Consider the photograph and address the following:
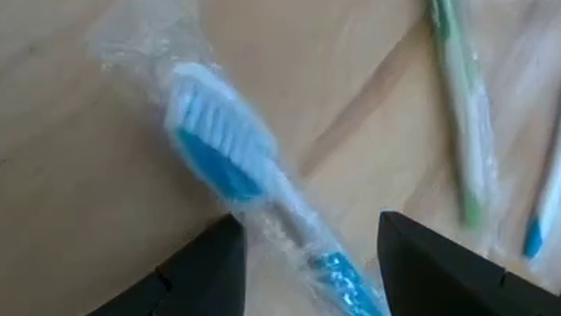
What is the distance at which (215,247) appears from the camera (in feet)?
0.279

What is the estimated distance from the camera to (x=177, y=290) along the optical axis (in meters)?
0.069

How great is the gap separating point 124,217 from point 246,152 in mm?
28

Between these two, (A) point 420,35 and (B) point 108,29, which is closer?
(B) point 108,29

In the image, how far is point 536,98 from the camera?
9.39 inches

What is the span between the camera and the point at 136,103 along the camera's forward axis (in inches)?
3.54

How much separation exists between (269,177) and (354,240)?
4.7cm

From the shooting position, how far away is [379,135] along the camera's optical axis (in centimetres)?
14.7

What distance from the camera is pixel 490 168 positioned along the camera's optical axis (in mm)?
197

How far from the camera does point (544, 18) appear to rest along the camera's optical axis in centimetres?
23.6

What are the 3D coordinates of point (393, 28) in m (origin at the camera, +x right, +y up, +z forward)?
(0.035, 0.040, 0.146)

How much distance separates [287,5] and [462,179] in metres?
0.107

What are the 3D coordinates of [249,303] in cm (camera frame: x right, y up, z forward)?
(-0.8, -3.5, 11.4)

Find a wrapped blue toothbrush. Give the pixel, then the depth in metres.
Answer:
[263,193], 0.107 metres

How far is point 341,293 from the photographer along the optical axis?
0.427 ft

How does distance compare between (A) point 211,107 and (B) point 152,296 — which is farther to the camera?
(A) point 211,107

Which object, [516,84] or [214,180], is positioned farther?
[516,84]

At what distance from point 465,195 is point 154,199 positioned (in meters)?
0.134
